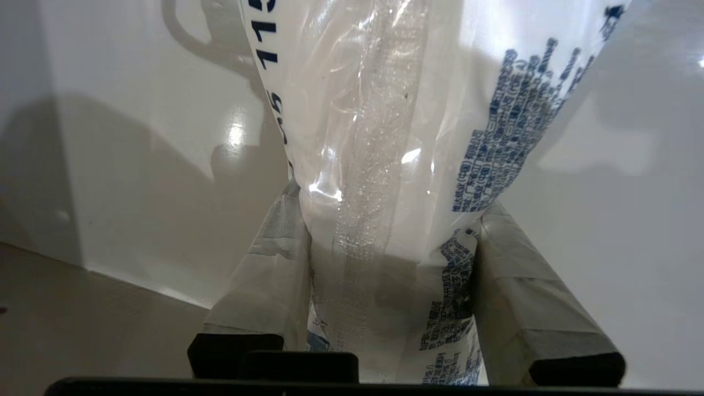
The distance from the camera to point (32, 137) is nineteen centimetres.
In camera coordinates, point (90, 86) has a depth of eighteen centimetres.
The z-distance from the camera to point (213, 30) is sixteen centimetres.
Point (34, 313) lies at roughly twenty-one centimetres from the camera.
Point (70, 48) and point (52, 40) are one centimetre apart.
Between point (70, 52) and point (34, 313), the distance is fifteen centimetres.
